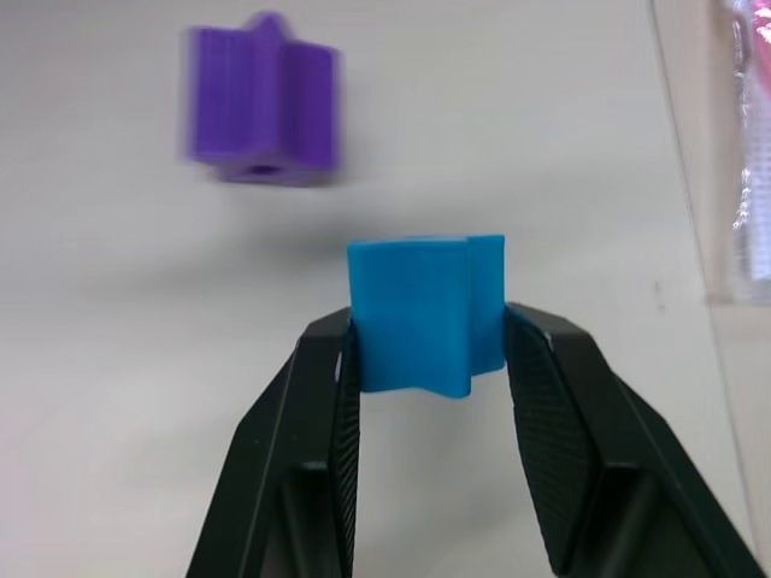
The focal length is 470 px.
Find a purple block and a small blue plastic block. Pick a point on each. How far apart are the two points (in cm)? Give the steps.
Purple block: at (263, 106), depth ~ 9.5 cm
Small blue plastic block: at (424, 313), depth ~ 8.6 cm
Difference across the image ~ 5.2 cm
Depth difference = 9.5 - 8.6 = 0.9 cm
Straight-line distance = sqrt(difference across the image**2 + depth difference**2) = sqrt(5.2**2 + 0.9**2) = 5.3 cm
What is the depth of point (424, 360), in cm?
8.8
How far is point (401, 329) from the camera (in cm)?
8.8
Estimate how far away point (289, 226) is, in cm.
13.0
